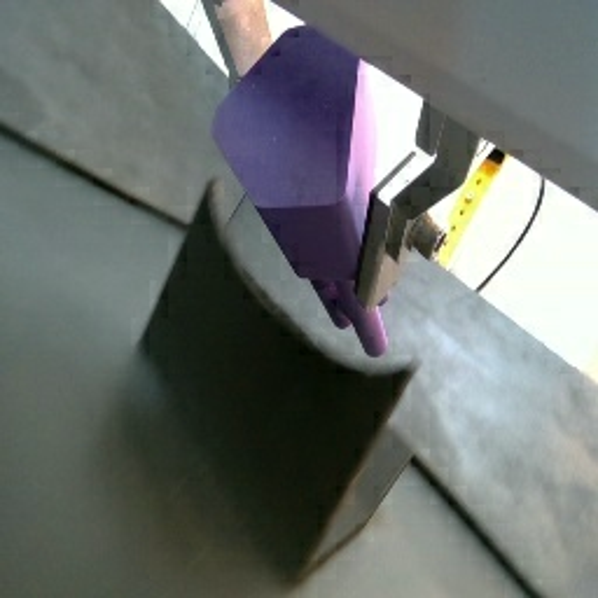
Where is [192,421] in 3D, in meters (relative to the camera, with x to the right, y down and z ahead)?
(-0.045, 0.041, 0.166)

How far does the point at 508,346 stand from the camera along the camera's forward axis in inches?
15.54

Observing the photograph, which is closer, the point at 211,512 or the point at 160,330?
the point at 211,512

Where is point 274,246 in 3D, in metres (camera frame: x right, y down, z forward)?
(-0.023, -0.054, 0.479)

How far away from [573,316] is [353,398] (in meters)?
0.995

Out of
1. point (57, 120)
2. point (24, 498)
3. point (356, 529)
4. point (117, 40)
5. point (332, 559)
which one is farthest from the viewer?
point (117, 40)

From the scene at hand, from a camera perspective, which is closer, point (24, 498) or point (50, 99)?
point (24, 498)

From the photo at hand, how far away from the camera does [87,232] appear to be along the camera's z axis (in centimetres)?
25.4

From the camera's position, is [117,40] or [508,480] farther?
[117,40]

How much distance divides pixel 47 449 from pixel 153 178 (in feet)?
1.088

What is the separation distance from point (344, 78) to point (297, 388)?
3.29 inches

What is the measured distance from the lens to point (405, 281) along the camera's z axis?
0.447 meters

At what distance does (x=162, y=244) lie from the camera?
34.8 centimetres

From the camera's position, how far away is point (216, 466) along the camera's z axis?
0.154 m

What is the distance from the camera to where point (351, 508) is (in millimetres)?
186

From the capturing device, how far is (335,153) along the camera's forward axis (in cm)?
10.8

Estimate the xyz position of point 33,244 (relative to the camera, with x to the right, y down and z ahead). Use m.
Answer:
(-0.139, -0.023, 0.195)

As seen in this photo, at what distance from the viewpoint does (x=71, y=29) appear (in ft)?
1.111

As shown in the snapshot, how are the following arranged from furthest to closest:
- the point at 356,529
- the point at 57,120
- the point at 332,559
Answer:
the point at 57,120 → the point at 356,529 → the point at 332,559

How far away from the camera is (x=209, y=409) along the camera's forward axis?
0.163m

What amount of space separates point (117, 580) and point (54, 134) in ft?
1.047

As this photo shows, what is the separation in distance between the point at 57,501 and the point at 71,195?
243mm
